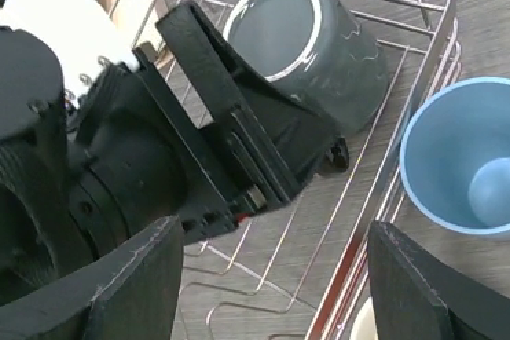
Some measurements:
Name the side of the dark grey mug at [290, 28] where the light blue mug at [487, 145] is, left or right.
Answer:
right
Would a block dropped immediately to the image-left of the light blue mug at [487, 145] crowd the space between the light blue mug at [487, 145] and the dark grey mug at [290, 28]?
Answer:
yes
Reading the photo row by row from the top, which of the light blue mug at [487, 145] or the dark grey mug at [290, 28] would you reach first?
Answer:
the dark grey mug
